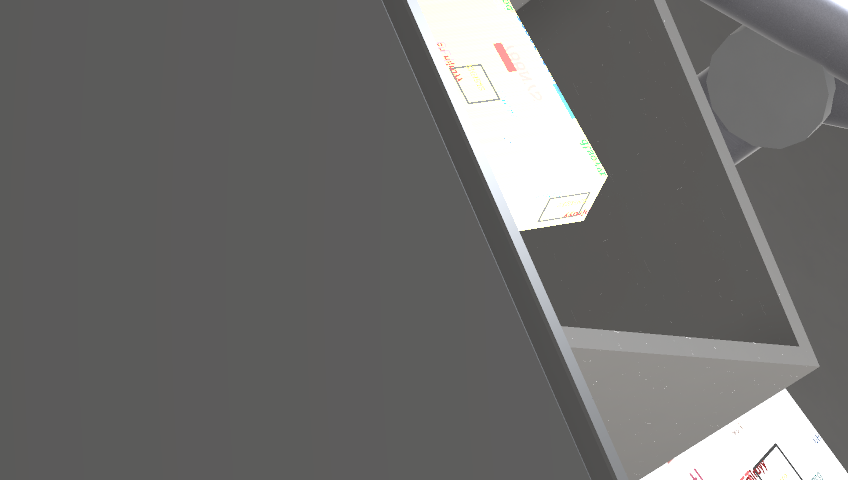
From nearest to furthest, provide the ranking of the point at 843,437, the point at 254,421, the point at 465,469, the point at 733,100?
the point at 465,469, the point at 254,421, the point at 733,100, the point at 843,437

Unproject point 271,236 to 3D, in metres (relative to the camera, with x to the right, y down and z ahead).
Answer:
(-0.056, -0.001, 1.058)

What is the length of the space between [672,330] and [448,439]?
64.2 cm

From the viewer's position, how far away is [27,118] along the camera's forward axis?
114.3 cm

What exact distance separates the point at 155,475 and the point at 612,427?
500mm

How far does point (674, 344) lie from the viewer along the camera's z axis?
4.872 feet

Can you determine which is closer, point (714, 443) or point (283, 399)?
point (283, 399)

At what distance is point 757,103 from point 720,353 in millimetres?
335

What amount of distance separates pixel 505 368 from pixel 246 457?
0.127 meters

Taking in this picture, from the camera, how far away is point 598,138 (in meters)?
1.678

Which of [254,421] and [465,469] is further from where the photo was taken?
[254,421]

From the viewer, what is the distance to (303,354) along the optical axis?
3.435ft

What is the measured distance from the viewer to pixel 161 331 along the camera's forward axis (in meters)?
1.094

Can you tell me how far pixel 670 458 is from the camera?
64.43 inches

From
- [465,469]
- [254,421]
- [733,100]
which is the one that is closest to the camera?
[465,469]

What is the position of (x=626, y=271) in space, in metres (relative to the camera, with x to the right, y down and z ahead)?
(0.116, 0.018, 1.656)

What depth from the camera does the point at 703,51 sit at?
12.335 feet

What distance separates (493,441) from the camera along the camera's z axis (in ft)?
3.248

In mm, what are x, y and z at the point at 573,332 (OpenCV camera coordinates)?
(74, 46, 1426)

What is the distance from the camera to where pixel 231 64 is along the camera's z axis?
3.515ft

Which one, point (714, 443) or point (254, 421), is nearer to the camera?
point (254, 421)

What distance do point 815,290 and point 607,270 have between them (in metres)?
2.015

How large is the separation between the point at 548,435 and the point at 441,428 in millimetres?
47
